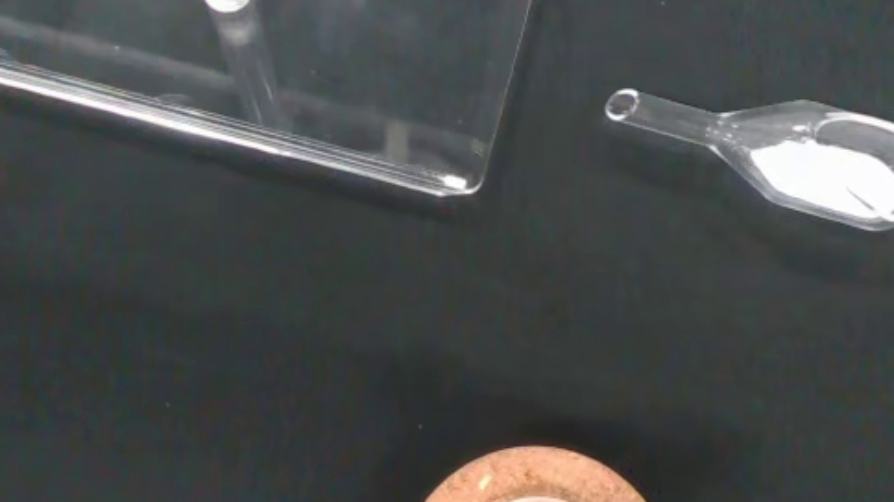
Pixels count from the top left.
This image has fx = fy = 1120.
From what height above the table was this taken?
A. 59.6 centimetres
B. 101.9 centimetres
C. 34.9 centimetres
C

